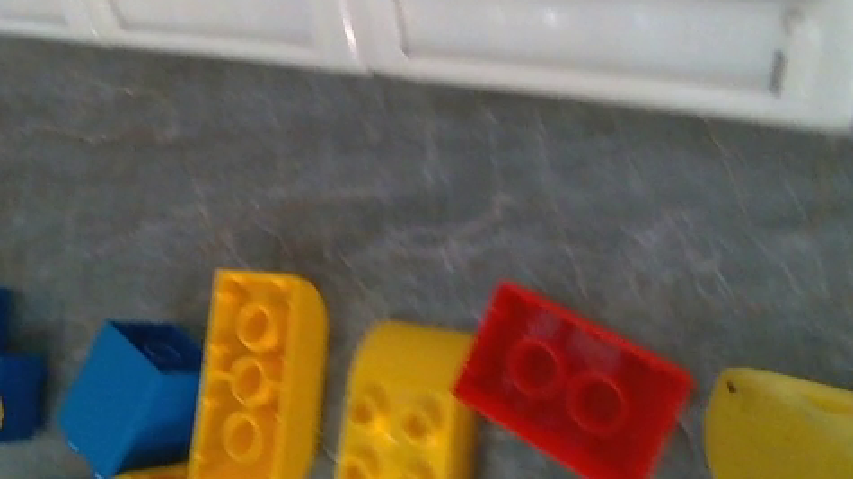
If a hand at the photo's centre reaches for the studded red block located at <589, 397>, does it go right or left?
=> right
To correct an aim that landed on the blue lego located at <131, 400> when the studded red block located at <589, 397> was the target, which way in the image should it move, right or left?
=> right
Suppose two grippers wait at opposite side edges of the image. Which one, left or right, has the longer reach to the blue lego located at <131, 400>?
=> right
